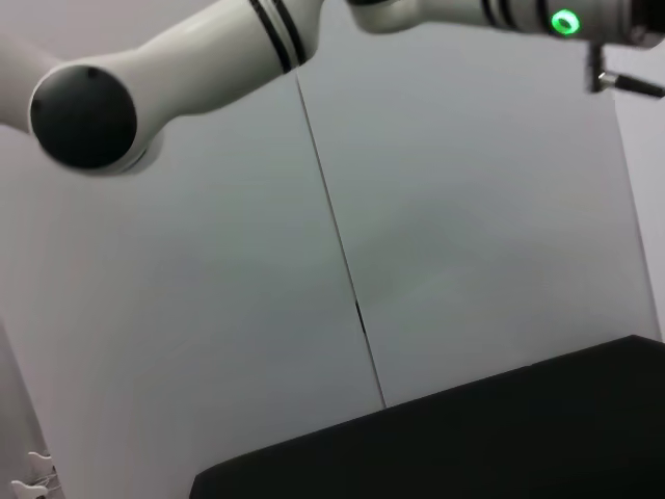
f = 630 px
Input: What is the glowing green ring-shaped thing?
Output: An indicator light on the robot arm
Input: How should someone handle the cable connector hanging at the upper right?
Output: Hold it gently by the plug body and avoid tugging or sharply bending the cable.
Input: Is the spot at (621, 121) more than 200 cm from where the picture was taken?
Output: no
Input: Distance of the pale wall near (468, 230) from the lens?
Output: 83.2 cm
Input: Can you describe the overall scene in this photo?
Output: A white robot arm with dark bands and a dark round joint cap stretches across the top of the view. Behind it is a plain pale surface with a thin seam running down it, and a large black surface fills the lower right. A couple of small white items sit at the lower left edge.
Input: For the spot at (98, 73) and the spot at (40, 422), whose distance to the camera is larger?
Output: the spot at (40, 422)
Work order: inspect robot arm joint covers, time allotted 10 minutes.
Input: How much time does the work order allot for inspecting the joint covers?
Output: 10 minutes
